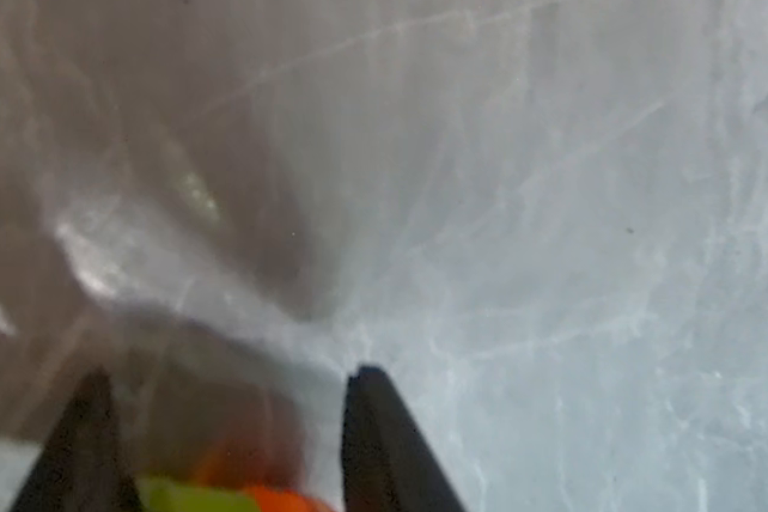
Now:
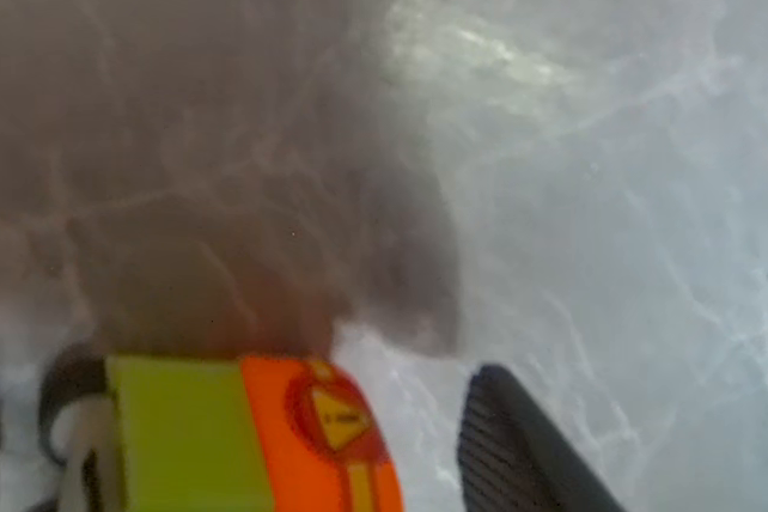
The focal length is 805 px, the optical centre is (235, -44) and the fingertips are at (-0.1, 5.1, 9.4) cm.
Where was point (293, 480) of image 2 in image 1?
out of view
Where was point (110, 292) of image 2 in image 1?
[172, 412]
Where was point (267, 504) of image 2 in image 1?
out of view
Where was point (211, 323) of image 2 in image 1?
[236, 453]
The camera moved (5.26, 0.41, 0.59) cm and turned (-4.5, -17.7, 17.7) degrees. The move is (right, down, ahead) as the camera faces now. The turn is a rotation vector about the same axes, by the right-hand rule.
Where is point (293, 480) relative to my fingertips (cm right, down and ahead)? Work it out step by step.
In image 1: out of view, so can't triangulate
Depth ≈ 8.3 cm
Right of the camera ≈ 0.6 cm
Down from the camera ≈ 5.1 cm
From the fingertips = (right, down, depth) - fingertips = (0.6, 5.1, 8.3) - (-0.1, 5.1, 9.4) = (0.7, 0.0, -1.1) cm
Would the fingertips close on that exact spot? yes
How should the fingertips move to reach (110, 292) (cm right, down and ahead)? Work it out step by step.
In image 1: (172, 412)
Lens distortion: small
Corrected for the turn = (172, 412) rotated by (4.5, 17.7, -17.7) degrees = (554, 312)
Parallax in x = 554 - 110 = 444 px
Pixels from centre = 554 - 235 = 319 px
Depth = (focal length · move right - pixels from centre · move ahead) / parallax = (805 · 5.26 - 319 · 0.59) / 444 = (4234.3 - 188.21) / 444 = 4046.09 / 444 = 9.1 cm
Right of the camera ≈ -1.4 cm
Down from the camera ≈ 3.5 cm
From the fingertips = (right, down, depth) - fingertips = (-1.4, 3.5, 9.1) - (-0.1, 5.1, 9.4) = (-1.3, -1.6, -0.3) cm
Would the fingertips close on that exact spot? maybe
